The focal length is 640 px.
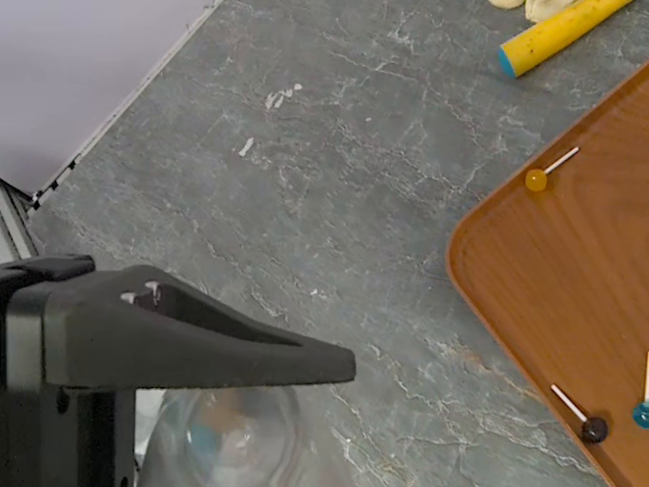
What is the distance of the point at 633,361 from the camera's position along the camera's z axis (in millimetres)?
384

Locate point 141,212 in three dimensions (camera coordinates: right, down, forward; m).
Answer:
(-0.176, -0.027, 0.615)

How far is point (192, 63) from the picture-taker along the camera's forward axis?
0.67m

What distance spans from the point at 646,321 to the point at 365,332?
18.2 cm

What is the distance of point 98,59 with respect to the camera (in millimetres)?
693

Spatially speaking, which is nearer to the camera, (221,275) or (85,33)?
(221,275)

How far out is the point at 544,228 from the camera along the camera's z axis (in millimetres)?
439

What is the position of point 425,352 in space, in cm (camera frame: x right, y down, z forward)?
(7.0, 7.1, 44.3)

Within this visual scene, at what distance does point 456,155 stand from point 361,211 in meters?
0.08

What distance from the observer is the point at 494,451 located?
0.40m

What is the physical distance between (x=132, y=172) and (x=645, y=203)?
18.09 inches

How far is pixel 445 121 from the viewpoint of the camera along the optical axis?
50.8 centimetres

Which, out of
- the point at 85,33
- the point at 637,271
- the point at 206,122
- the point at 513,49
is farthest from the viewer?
the point at 85,33

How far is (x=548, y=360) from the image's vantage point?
0.40 metres

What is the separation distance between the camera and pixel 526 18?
0.51 m

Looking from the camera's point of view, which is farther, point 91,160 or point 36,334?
point 91,160

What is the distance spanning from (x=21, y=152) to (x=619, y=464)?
25.13 inches

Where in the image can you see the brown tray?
(630, 195)
